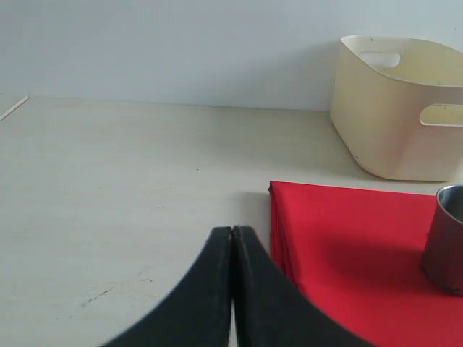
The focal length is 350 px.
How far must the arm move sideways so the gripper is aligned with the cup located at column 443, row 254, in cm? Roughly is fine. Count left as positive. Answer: -18
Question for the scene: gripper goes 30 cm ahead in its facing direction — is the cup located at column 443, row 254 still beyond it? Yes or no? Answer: no
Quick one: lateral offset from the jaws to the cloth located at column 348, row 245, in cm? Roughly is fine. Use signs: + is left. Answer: -11
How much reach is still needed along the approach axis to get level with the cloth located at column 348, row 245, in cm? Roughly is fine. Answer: 20
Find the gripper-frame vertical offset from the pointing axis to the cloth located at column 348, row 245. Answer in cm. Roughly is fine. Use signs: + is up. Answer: -13
